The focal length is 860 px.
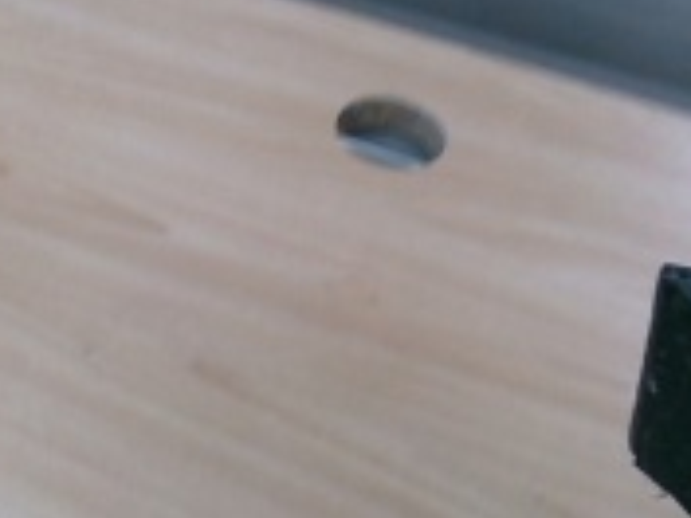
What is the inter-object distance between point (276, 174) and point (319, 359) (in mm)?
96

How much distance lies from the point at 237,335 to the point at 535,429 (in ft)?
0.34

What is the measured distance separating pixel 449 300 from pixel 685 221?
12.4cm

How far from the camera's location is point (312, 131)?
1.259 feet

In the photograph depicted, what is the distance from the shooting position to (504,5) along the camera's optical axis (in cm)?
168.4

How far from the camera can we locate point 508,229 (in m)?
0.36

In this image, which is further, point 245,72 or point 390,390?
point 245,72

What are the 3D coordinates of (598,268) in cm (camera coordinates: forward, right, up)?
(35.7, 9.8, -0.4)

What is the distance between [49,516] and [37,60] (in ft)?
0.76

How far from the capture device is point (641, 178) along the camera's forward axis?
0.41m

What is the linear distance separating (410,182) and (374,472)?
0.14m

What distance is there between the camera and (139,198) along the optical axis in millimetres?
335

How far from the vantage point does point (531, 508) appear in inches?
10.85

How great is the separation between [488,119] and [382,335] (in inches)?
5.83

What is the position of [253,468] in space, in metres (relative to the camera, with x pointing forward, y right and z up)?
(0.263, -0.029, -0.065)

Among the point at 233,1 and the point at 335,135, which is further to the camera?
the point at 233,1

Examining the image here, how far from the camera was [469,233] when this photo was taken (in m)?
0.36

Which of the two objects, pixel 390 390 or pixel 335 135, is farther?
pixel 335 135

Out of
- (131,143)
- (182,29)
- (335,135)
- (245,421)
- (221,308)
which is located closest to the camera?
(245,421)

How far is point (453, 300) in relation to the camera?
33.0 centimetres

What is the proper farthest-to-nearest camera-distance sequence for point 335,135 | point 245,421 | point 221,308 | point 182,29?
point 182,29, point 335,135, point 221,308, point 245,421

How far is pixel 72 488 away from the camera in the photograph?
24.6 centimetres

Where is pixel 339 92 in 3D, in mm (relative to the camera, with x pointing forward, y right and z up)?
(407, -4, 79)
